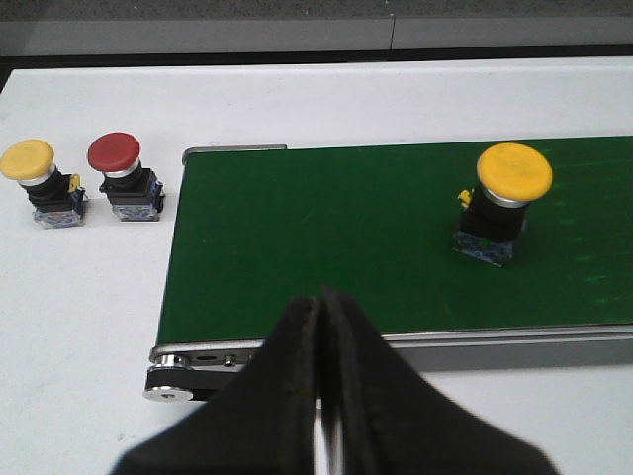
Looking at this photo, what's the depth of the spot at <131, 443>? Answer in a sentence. Seen from the camera, the spot at <131, 443> lies at a depth of 0.316 m.
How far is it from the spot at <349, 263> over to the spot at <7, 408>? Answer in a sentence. The estimated distance from the spot at <7, 408> to the spot at <349, 263> is 0.250 m.
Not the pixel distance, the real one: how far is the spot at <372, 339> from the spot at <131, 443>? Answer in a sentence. The real-world distance between the spot at <372, 339> and the spot at <131, 443> is approximately 0.288 m.
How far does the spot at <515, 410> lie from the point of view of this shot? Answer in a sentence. The distance between the lens and the spot at <515, 410> is 0.323 m.
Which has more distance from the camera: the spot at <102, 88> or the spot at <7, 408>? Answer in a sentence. Between the spot at <7, 408> and the spot at <102, 88>, the greater distance from the camera belongs to the spot at <102, 88>.
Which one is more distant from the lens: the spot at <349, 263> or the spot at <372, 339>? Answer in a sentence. In this photo, of the spot at <349, 263> and the spot at <372, 339>, the more distant one is the spot at <349, 263>.
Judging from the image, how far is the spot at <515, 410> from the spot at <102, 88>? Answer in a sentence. The distance from the spot at <515, 410> to the spot at <102, 88> is 0.481 m.
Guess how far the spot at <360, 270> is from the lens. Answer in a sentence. The spot at <360, 270> has a depth from the camera of 0.310 m.
